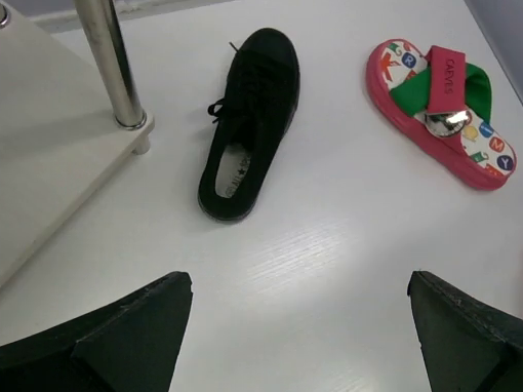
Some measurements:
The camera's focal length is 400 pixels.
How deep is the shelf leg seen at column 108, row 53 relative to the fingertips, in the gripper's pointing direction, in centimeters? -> 21.6 cm or so.
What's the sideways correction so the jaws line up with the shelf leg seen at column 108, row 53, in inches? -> 6.0 in left, approximately.
